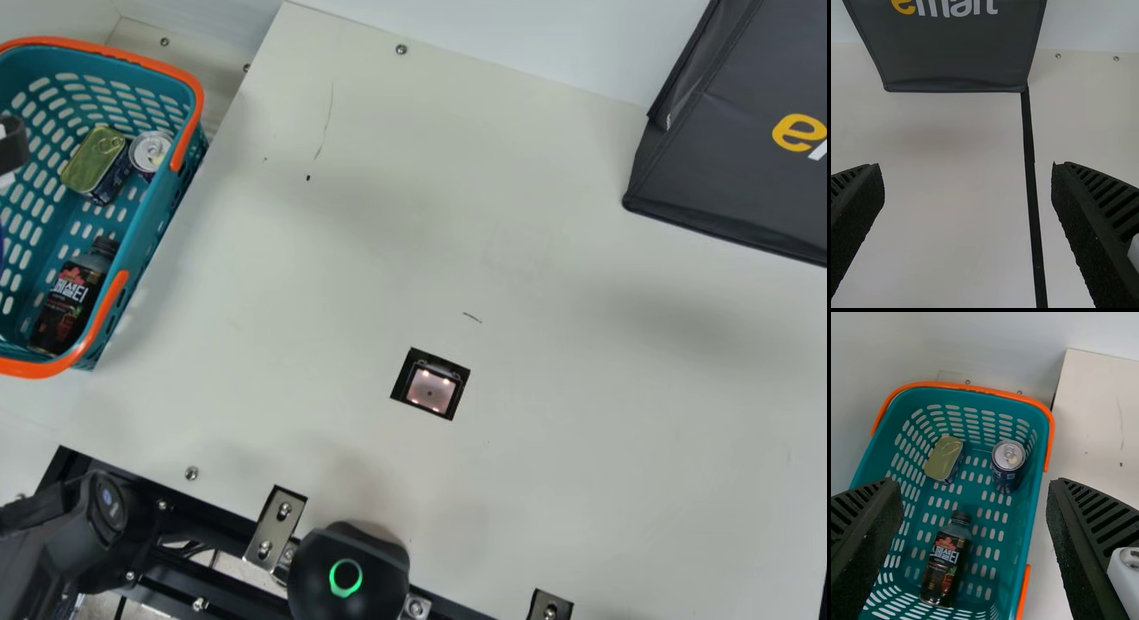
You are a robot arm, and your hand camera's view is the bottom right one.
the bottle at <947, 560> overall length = 6 inches.
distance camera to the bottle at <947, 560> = 17 inches.
